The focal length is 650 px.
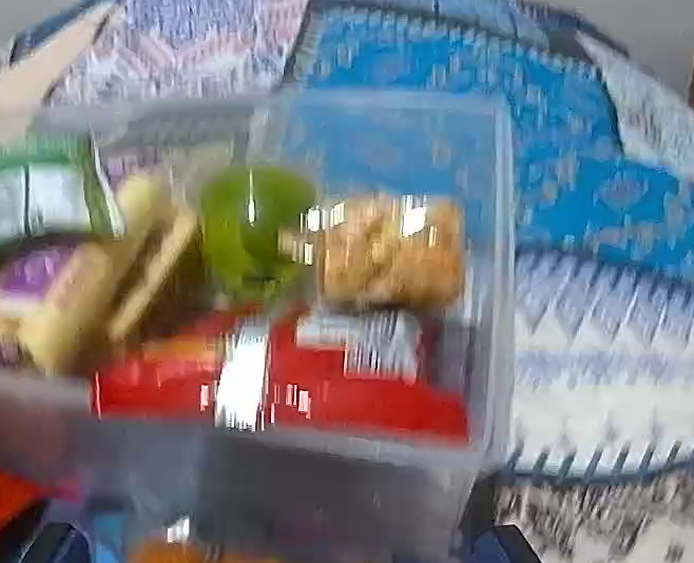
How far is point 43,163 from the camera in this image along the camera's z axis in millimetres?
213

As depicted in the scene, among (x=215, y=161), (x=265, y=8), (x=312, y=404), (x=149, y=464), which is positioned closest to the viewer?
(x=312, y=404)

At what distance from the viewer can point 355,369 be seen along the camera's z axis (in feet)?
0.513

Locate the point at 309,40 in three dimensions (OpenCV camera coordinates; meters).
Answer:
(-0.023, -0.172, 0.444)

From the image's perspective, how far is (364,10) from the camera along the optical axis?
0.474m

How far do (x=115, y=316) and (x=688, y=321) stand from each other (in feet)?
0.786

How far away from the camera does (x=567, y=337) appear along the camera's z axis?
0.253m

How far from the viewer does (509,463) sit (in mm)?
216

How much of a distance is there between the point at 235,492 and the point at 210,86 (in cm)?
30.3

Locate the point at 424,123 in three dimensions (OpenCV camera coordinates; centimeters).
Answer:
(3.2, -6.4, 25.8)

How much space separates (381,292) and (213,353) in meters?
0.061

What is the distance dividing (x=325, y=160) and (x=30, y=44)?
1.680 ft

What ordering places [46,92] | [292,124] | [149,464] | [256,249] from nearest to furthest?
[149,464]
[256,249]
[292,124]
[46,92]

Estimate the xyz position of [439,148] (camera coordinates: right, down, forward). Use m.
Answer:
(0.039, -0.056, 0.266)

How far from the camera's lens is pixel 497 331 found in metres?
0.166

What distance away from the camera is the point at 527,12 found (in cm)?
57.3

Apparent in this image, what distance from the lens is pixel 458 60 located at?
444mm

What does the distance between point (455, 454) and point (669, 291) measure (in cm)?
19.1

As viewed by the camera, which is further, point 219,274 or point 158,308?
point 219,274

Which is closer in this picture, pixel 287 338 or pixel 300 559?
pixel 287 338

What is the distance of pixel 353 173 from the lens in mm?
300

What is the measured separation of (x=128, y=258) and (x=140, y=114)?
19.4 cm

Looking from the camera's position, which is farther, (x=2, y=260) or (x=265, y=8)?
(x=265, y=8)
